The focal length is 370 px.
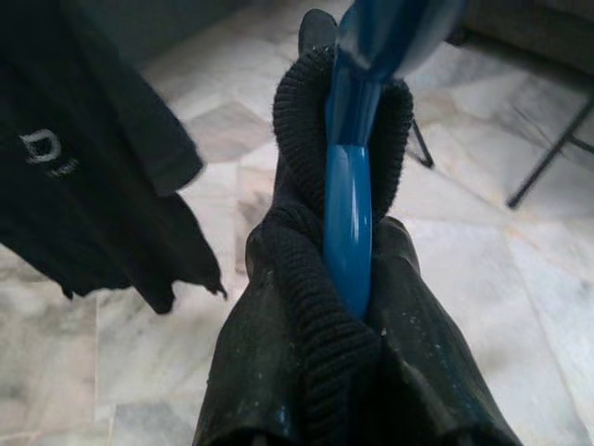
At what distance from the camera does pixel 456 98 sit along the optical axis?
3.586ft

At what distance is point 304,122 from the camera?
0.266ft

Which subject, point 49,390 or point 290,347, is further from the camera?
point 49,390

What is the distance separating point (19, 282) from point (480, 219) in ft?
3.773

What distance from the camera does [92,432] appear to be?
0.736 meters

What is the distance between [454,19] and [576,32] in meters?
1.159

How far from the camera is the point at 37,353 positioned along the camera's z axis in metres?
0.838

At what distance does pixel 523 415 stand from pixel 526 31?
3.166ft

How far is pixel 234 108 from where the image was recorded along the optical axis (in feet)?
3.916

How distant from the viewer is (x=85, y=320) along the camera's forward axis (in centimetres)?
86.6

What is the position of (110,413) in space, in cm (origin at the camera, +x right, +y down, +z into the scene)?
(-37.6, 37.8, 75.0)

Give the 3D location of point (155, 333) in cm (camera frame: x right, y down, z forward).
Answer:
(-31.4, 23.9, 82.7)

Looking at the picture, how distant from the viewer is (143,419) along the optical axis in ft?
2.410

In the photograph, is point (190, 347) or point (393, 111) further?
point (190, 347)

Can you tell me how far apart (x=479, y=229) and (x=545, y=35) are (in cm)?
57.9

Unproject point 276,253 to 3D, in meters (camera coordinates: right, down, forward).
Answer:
(-0.004, 0.005, 0.068)

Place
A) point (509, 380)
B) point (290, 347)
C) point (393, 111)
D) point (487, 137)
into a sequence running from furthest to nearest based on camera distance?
point (487, 137), point (509, 380), point (393, 111), point (290, 347)

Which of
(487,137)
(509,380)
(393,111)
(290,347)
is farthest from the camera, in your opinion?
(487,137)

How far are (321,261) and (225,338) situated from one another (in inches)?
0.84

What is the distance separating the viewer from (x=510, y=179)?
3.007 ft

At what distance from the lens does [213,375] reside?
0.061 metres

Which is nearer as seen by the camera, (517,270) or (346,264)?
(346,264)

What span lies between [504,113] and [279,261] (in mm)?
1175
